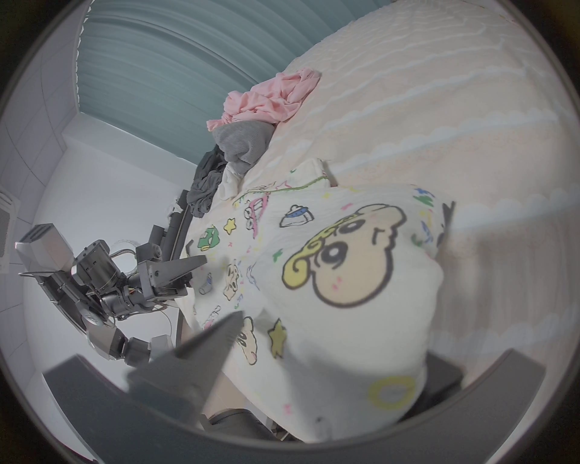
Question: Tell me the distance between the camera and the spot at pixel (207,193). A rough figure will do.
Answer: roughly 0.6 m

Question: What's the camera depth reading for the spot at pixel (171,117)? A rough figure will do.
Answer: roughly 1.3 m

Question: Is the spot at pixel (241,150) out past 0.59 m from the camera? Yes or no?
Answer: no

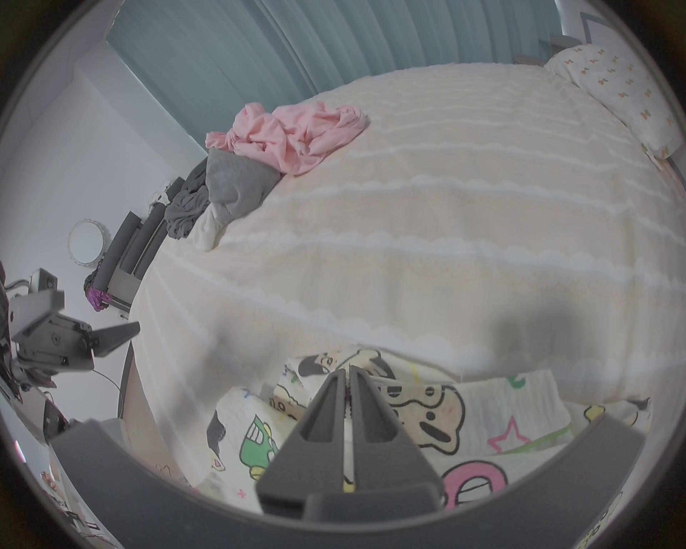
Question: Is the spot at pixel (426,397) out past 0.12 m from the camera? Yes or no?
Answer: no

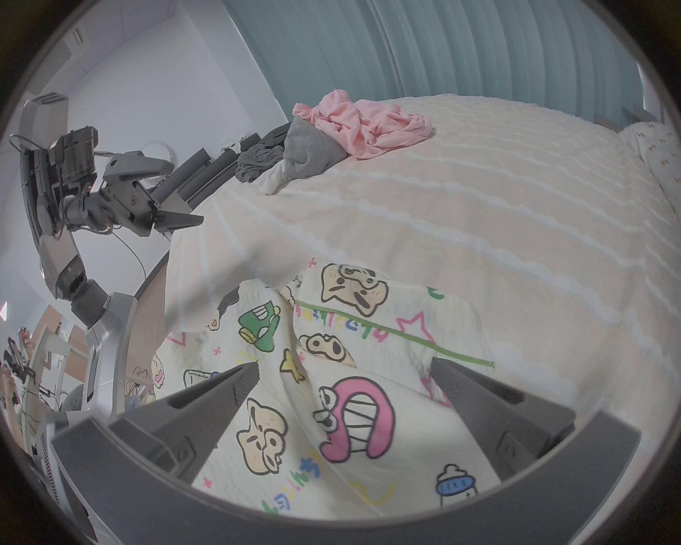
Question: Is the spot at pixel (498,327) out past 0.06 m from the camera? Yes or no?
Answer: yes

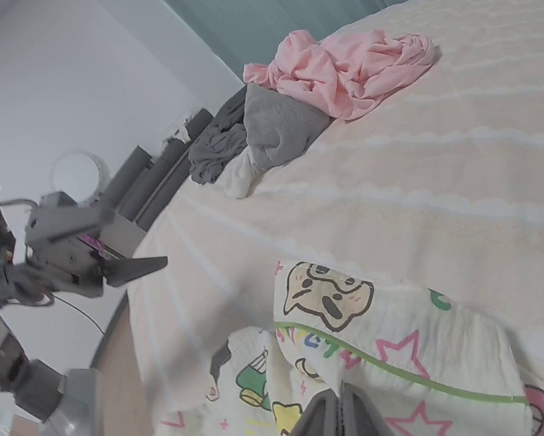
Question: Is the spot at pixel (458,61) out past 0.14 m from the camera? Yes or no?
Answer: yes

